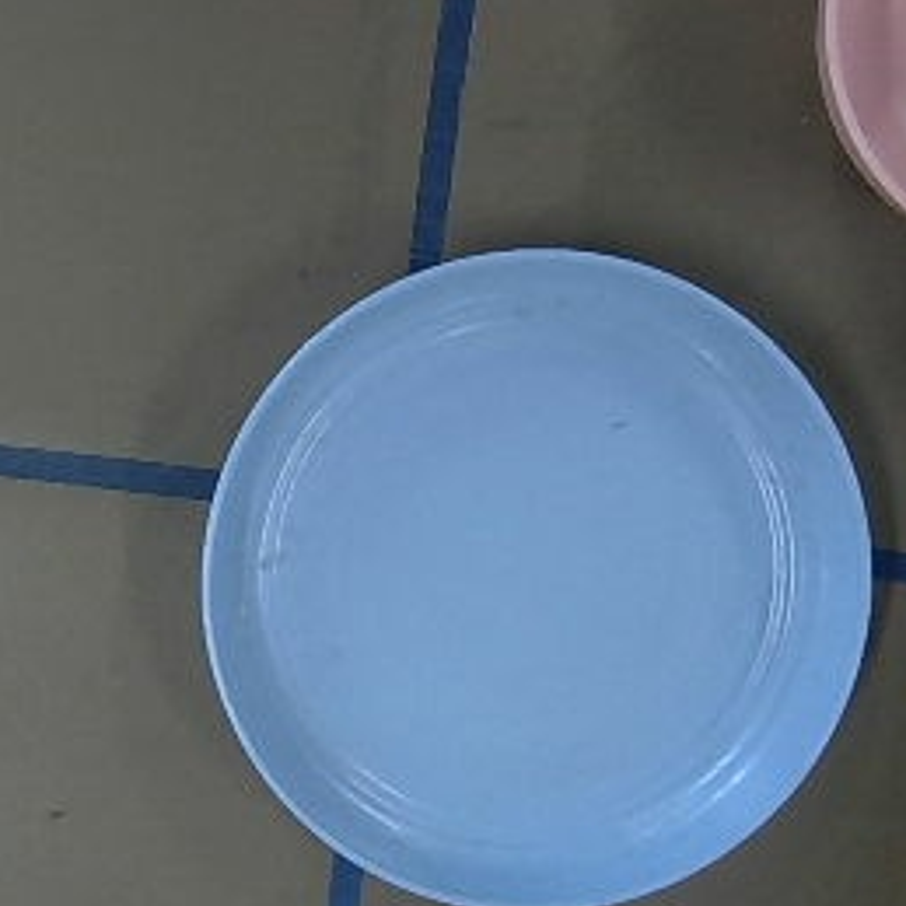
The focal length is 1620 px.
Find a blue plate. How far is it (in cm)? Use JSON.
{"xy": [543, 550], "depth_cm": 50.6}
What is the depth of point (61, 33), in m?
0.493
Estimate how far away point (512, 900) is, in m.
0.498
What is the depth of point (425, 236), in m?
0.501
